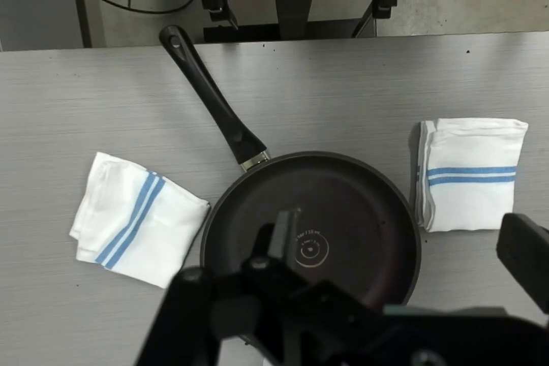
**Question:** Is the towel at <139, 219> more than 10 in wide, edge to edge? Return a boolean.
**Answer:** false

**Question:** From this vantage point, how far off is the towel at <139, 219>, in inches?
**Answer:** 20.7 in

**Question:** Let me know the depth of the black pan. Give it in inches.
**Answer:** 22.5 in

